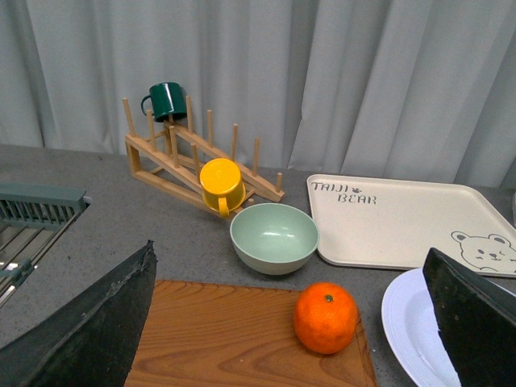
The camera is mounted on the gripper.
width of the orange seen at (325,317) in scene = 7.3 cm
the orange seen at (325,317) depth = 34.7 cm
